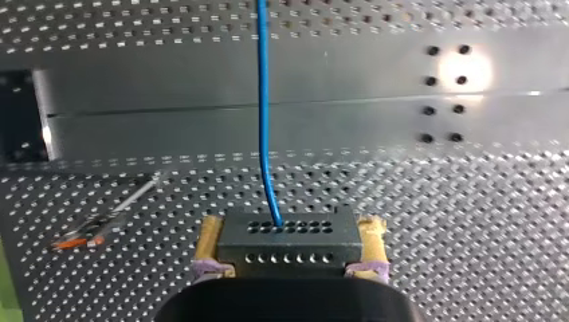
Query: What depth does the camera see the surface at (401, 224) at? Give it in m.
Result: 0.463m.
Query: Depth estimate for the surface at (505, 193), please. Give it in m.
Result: 0.448m.
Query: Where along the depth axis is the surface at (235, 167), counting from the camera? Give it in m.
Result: 0.452m.
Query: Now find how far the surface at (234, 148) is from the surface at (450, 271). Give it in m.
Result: 0.290m.
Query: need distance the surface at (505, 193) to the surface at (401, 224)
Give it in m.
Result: 0.116m.
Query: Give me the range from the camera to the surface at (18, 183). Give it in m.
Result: 0.467m.
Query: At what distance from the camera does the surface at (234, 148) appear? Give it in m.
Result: 0.446m.
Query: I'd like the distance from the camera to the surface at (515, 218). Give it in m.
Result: 0.455m.
